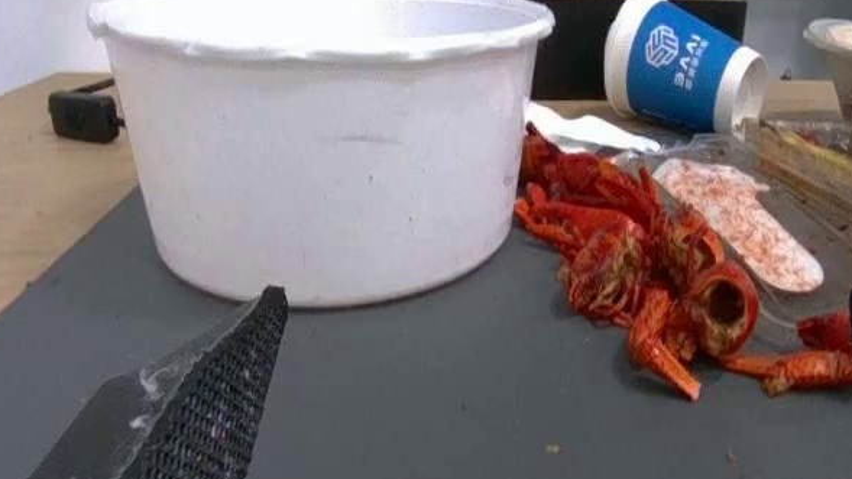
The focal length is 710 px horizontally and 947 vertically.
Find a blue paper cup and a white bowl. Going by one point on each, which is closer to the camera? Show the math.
Blue paper cup: at (674, 70), depth ~ 59.1 cm
White bowl: at (327, 135), depth ~ 27.2 cm
Depths: 27.2 < 59.1
Closer to the camera: white bowl
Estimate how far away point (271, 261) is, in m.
0.303
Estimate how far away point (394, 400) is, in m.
0.257
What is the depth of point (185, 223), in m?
0.308
